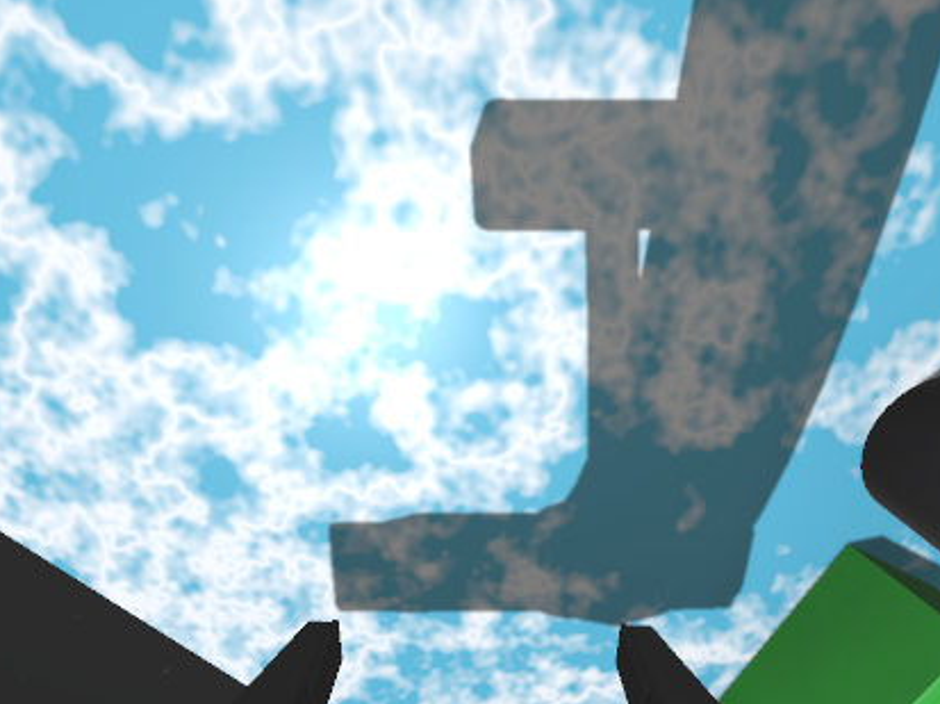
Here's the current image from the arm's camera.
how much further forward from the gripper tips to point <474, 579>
about 0.030 meters
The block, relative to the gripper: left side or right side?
right
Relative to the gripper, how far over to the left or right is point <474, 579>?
0.002 meters left
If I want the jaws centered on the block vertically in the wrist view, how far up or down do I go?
0.014 meters down
